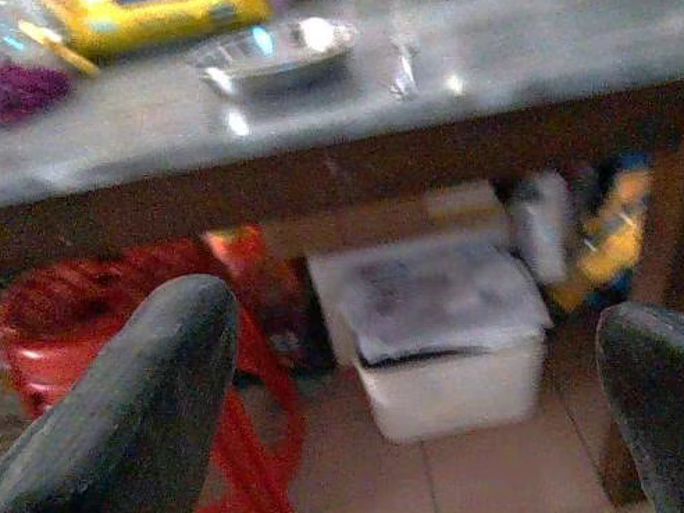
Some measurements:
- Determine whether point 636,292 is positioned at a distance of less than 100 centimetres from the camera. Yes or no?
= Yes
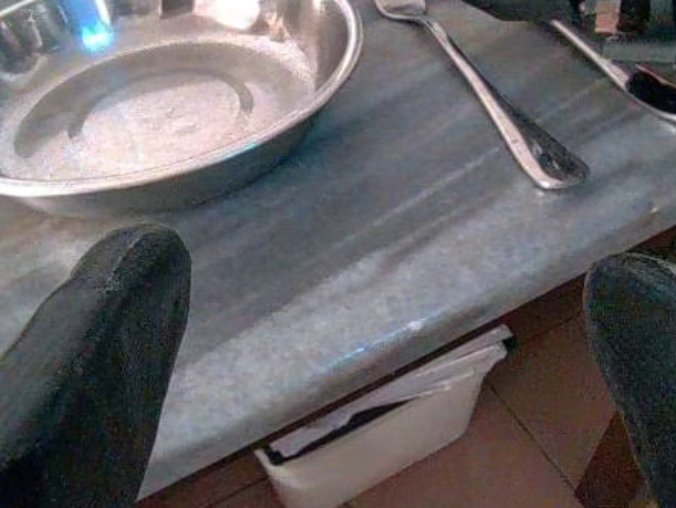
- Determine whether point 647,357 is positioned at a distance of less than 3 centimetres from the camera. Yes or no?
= No
